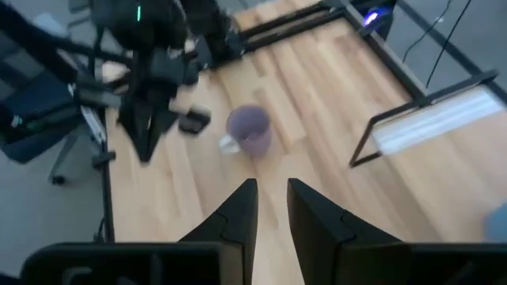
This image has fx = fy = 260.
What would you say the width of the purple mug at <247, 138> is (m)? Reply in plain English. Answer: The estimated width of the purple mug at <247, 138> is 0.086 metres.
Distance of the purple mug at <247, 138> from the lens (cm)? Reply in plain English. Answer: From the viewpoint of this photo, the purple mug at <247, 138> is 53.4 centimetres away.
